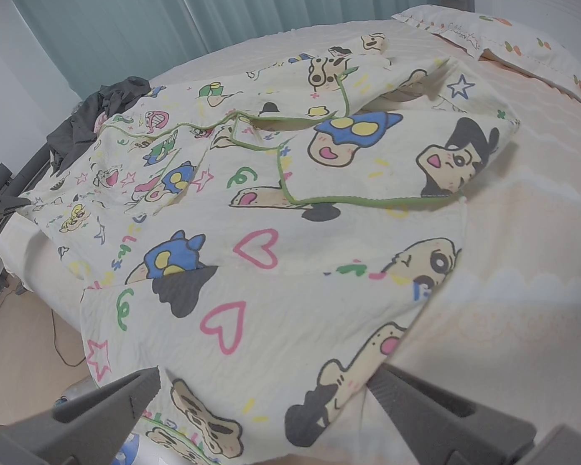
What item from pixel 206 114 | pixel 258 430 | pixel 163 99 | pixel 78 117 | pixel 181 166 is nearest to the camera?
pixel 258 430

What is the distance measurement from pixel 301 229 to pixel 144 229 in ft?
0.387

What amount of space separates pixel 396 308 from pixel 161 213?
0.526 feet

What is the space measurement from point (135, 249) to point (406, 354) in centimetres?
17.3

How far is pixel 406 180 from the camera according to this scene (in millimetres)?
107

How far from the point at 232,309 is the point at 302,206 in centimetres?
6.6

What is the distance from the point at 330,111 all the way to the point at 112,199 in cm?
23.4

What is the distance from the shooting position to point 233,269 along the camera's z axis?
102mm

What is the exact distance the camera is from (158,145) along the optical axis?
0.708 ft

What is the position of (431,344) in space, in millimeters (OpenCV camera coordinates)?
(59, 42, 74)

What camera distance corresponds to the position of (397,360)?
0.075m

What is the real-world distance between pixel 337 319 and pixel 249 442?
0.210 ft

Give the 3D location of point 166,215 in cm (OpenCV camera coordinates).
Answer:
(-9.1, -1.5, 14.4)

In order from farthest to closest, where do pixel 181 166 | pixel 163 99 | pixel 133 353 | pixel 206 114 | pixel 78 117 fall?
pixel 78 117, pixel 163 99, pixel 206 114, pixel 181 166, pixel 133 353

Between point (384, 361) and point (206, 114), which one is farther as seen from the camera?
point (206, 114)

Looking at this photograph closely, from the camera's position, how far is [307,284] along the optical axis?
93 mm

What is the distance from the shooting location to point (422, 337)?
0.076 meters

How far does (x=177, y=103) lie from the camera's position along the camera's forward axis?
0.885 feet

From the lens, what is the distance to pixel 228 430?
65 millimetres

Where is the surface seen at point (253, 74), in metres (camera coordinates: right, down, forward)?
(-0.038, -0.196, 0.236)

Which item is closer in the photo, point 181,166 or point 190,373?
point 190,373

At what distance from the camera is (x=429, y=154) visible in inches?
4.01

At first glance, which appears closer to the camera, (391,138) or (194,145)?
(391,138)
